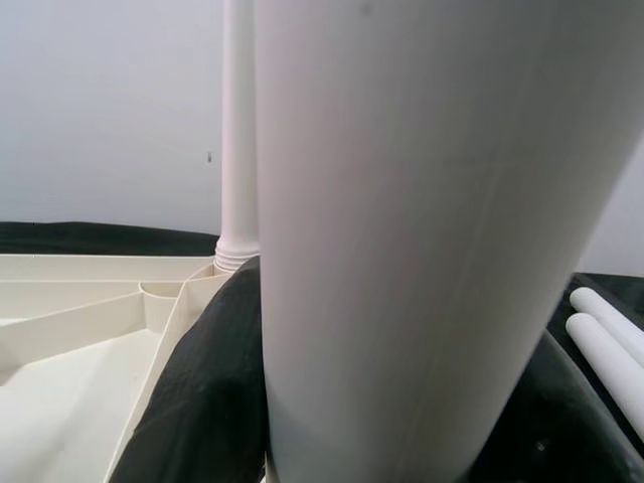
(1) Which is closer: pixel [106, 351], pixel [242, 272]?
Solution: Pixel [242, 272]
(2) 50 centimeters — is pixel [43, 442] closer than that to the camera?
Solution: Yes
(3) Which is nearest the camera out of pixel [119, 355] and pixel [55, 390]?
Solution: Pixel [55, 390]
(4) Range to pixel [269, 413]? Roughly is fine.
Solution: 6 centimeters
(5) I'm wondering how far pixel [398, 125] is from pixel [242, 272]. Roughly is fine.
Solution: 4 centimeters
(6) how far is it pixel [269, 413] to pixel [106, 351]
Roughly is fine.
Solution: 38 centimeters
